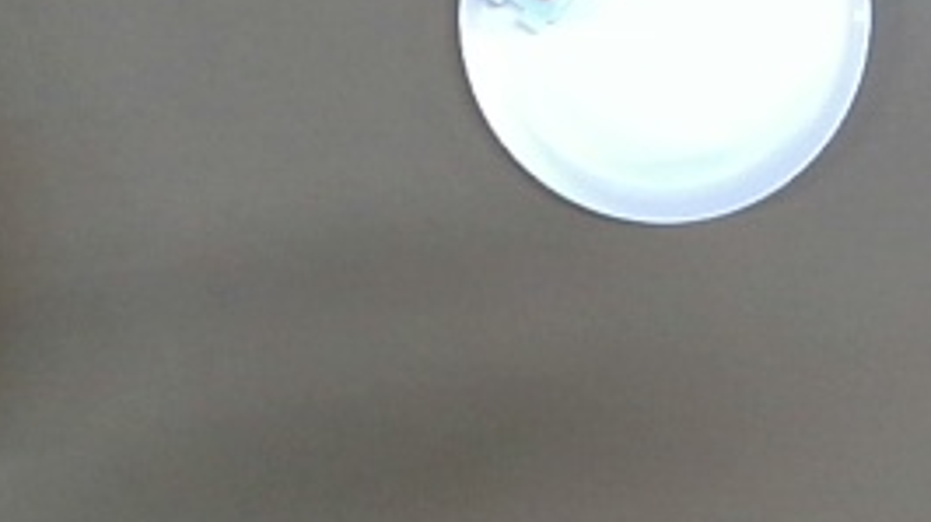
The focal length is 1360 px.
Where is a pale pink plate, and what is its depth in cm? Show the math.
Pixel: (729, 85)
Edge pixels: (460, 15), (873, 15)
Size in pixels = 873 − 460 = 413 px
Real size ≈ 18.7 cm
Depth = focal length × real size / size in pixels = 1360 × 18.7 / 413 = 61.6 cm
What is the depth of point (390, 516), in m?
0.657
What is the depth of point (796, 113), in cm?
62.6
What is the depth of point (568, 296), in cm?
64.3
